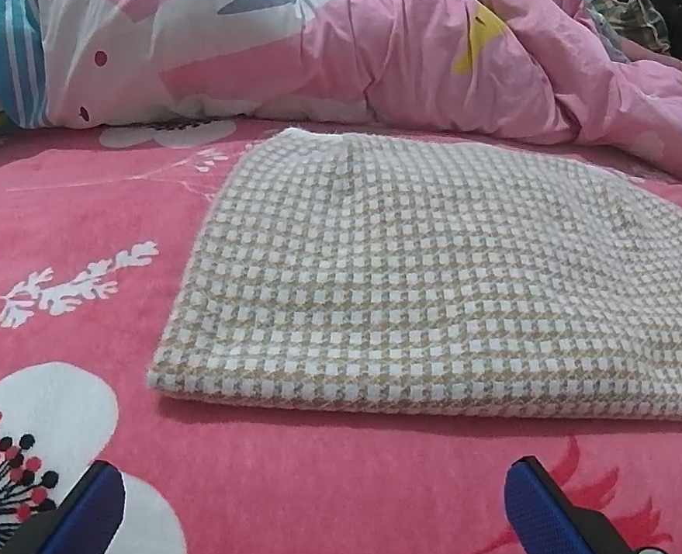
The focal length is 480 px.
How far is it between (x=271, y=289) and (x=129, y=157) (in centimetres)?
35.6

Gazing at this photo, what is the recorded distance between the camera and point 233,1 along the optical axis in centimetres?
48.2

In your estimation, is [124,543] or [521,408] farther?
[521,408]

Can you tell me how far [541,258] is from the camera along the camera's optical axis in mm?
315

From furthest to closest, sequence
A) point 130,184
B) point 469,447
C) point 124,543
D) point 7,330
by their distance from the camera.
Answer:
1. point 130,184
2. point 7,330
3. point 469,447
4. point 124,543

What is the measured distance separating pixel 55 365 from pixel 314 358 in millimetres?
173

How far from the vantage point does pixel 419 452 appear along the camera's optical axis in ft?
0.78

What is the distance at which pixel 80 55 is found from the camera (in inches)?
19.55

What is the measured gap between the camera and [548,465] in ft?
0.76

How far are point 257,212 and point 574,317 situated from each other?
229mm

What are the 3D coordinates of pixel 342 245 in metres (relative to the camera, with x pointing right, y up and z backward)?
(0.001, 0.022, -0.328)

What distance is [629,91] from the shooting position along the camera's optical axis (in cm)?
53.3

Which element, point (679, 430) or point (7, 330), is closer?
point (679, 430)

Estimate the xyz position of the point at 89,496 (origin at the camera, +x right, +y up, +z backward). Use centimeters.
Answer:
(-5.4, -4.6, -8.4)

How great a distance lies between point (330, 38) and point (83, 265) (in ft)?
1.22

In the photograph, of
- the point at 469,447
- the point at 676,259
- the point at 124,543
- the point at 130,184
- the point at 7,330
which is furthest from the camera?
the point at 130,184

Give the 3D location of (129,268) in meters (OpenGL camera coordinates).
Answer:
(-0.165, 0.010, -0.350)

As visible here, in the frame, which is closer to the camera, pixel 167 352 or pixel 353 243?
pixel 167 352

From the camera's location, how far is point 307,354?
26.7 cm

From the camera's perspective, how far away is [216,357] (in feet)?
0.84

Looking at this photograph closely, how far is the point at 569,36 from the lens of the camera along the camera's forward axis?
1.764 feet

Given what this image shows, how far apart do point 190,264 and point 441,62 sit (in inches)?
16.61

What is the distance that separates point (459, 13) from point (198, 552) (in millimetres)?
619
